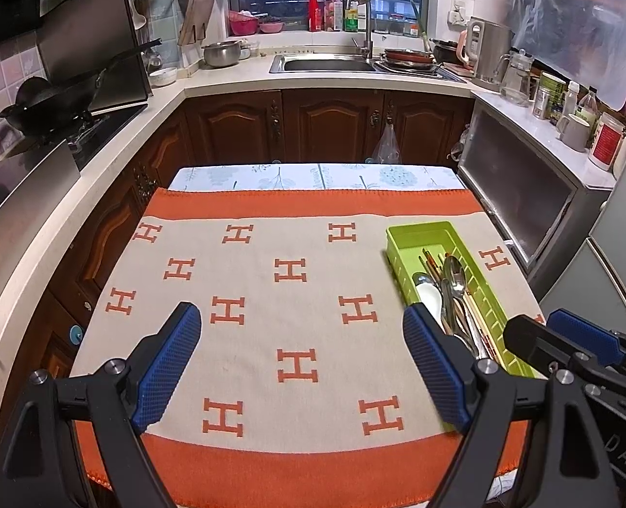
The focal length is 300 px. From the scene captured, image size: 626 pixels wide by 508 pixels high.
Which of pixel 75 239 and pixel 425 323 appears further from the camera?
pixel 75 239

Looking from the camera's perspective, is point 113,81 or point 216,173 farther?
point 113,81

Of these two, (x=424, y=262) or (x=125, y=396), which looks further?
(x=424, y=262)

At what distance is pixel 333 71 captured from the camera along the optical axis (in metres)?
0.936

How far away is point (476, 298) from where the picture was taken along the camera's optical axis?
392mm

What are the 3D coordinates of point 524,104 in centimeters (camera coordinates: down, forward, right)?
(-53.5, 82.0, 81.8)

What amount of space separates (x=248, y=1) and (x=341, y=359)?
1651 millimetres

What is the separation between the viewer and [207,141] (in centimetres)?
101.6

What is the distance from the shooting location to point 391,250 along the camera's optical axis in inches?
17.21

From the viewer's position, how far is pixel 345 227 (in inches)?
20.21

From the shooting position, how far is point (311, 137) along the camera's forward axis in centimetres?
104.5

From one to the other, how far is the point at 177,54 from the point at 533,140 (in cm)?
129.1

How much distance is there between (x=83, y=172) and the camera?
477 millimetres

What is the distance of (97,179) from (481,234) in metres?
0.742

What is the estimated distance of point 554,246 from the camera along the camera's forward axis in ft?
2.046

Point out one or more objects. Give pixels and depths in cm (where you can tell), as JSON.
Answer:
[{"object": "lime green utensil tray", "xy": [413, 238], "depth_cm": 46.7}, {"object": "wok", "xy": [48, 100]}, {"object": "cabinet", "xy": [530, 202], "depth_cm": 71.9}, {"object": "sink", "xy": [330, 63], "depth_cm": 105.7}, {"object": "small table", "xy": [311, 175], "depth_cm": 63.3}]

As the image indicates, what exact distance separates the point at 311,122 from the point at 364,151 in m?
0.240

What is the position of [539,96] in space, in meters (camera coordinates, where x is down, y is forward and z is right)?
(-0.523, 0.719, 0.816)
